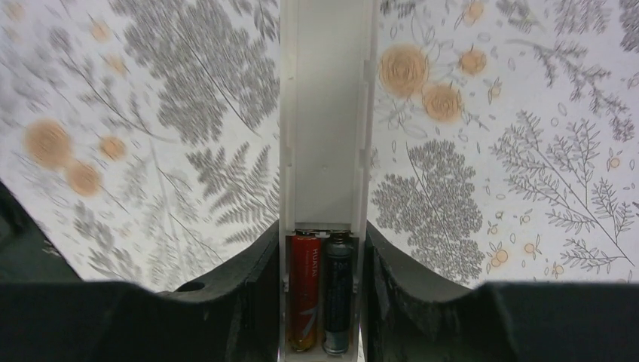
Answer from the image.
> Figure out whether the white remote control at [325, 150] or the spot at pixel [546, 71] is nearer the camera.
That would be the white remote control at [325, 150].
> Distance from camera: which is greater, the spot at pixel [535, 80] or the spot at pixel [139, 303]?
The spot at pixel [535, 80] is further.
> For this image, determine the depth of the spot at pixel [288, 154]. Give it in centimetres.
About 10.1 cm.
> Looking at this photo, what's the depth of the spot at pixel [179, 81], in centimetres?
26.5 cm, roughly.
> Could you estimate how far the spot at pixel [172, 108] is from the camera, in centimetres?
The spot at pixel [172, 108] sits about 26.8 cm away.
> Please compute the straight-line distance between the white remote control at [325, 150] and the spot at pixel [342, 50]. Give it in centimetres.
I get 2.9 cm.
